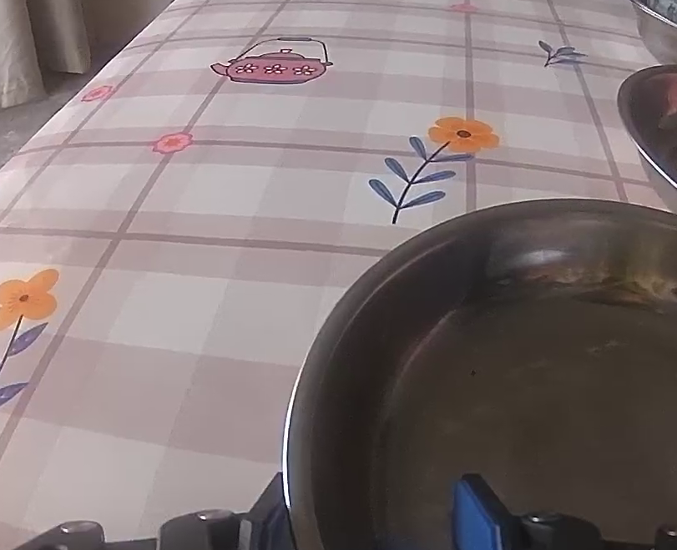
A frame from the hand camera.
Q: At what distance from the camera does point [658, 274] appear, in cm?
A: 19.6 cm
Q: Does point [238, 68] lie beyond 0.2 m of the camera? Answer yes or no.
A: yes
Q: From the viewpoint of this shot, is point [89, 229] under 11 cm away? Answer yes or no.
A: no
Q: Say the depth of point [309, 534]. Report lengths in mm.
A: 119 mm
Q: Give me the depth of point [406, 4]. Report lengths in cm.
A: 46.7 cm
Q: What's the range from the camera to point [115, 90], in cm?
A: 37.2 cm
